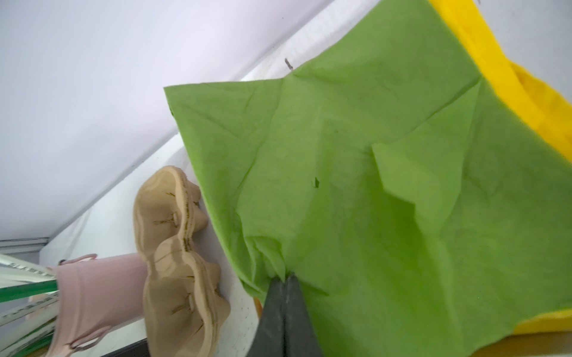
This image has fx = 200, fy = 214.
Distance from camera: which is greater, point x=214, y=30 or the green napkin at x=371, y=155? point x=214, y=30
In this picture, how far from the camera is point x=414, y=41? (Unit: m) 0.139 m
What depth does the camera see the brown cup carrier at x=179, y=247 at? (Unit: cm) 23.0 cm
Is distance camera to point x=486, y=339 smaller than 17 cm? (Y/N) Y
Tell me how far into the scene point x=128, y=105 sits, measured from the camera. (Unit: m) 0.307 m
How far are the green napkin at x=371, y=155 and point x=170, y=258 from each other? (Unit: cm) 23.3 cm
